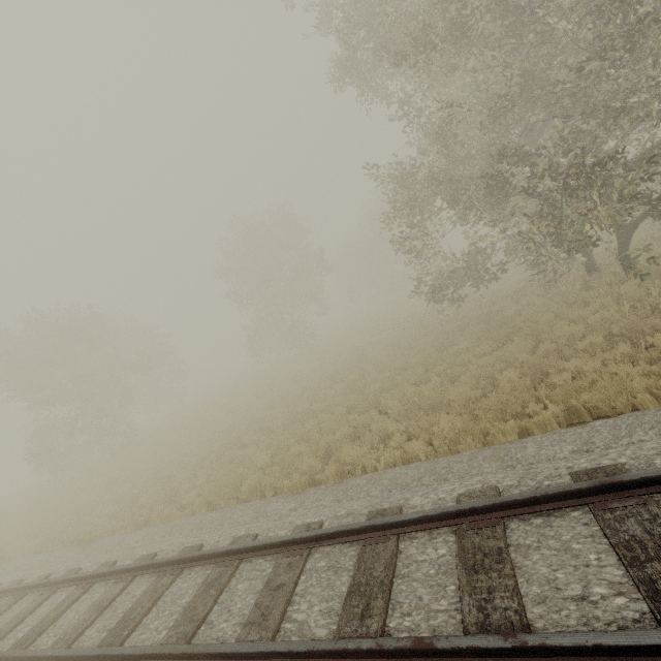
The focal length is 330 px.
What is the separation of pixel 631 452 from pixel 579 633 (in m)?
2.56

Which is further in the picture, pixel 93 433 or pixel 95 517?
pixel 93 433

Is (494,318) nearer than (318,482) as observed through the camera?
No

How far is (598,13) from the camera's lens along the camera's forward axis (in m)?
7.03

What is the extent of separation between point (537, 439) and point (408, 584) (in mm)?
3113

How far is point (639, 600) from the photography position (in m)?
2.63

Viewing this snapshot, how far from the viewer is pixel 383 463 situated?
6902 millimetres

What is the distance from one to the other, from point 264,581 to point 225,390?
105ft

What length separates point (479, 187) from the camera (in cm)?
1087

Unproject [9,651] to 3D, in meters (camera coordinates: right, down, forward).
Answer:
(-5.42, 5.42, 5.59)

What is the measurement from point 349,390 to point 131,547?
27.1 feet

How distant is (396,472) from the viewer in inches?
244

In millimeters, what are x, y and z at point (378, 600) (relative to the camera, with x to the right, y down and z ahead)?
(523, 2940, 3598)

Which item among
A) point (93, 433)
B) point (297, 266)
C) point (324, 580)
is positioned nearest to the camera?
point (324, 580)

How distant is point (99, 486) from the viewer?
1623 centimetres

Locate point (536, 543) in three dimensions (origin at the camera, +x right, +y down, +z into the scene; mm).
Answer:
(2158, 2233, 3461)

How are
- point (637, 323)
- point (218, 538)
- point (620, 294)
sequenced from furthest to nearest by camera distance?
point (620, 294) → point (637, 323) → point (218, 538)

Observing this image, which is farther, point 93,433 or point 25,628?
point 93,433

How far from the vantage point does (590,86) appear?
24.6ft

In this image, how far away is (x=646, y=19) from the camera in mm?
6035
